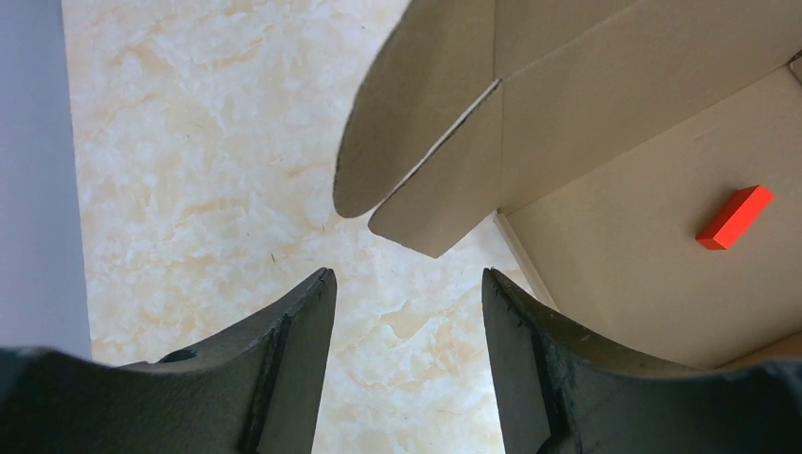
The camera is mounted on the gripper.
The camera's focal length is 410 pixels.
distance, fingertips to the plain brown corrugated cardboard box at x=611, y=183: 25 cm
